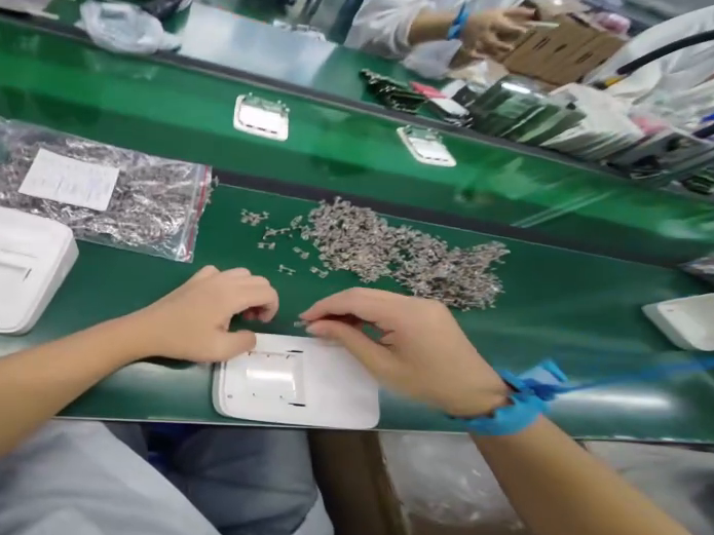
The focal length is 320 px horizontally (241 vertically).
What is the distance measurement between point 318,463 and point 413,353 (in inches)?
17.76

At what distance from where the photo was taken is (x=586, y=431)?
1.736ft

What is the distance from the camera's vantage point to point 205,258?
0.360 m

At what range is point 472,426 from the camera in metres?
0.241

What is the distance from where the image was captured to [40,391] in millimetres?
139

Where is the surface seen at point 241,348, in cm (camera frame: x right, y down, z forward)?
(-7.7, 8.0, 23.0)

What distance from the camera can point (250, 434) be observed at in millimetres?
470

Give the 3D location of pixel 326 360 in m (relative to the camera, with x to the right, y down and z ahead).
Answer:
(-0.023, 0.106, 0.296)

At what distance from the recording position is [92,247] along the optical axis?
0.241 metres

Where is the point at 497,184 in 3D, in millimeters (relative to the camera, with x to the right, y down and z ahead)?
(346, -304, 1217)

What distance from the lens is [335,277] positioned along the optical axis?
415 millimetres

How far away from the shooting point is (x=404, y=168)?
1.437m

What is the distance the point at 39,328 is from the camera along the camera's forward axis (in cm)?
18.4
